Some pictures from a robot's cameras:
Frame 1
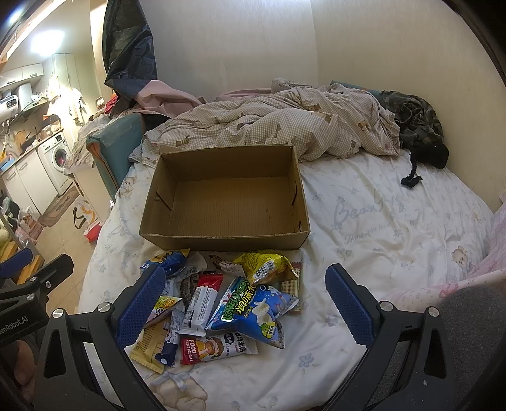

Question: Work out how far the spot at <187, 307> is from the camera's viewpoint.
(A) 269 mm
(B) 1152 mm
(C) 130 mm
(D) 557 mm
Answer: (A)

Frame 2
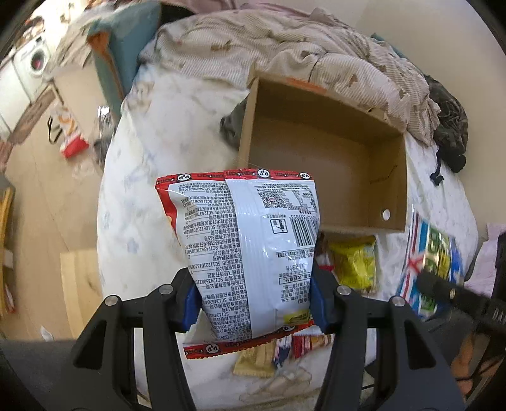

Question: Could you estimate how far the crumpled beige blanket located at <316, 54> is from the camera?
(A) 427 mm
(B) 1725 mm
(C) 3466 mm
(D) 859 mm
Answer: (A)

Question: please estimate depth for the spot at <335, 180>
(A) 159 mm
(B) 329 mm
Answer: (B)

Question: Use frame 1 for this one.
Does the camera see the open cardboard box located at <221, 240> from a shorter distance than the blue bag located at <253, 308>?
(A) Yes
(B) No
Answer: (B)

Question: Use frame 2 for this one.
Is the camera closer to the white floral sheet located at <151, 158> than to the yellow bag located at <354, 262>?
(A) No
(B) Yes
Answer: (A)

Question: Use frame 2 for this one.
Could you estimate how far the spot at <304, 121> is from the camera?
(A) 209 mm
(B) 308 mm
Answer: (B)

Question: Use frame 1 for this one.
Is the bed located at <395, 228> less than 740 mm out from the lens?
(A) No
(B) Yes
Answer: (B)

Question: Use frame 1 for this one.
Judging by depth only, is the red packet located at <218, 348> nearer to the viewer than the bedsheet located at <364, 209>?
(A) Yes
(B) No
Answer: (A)

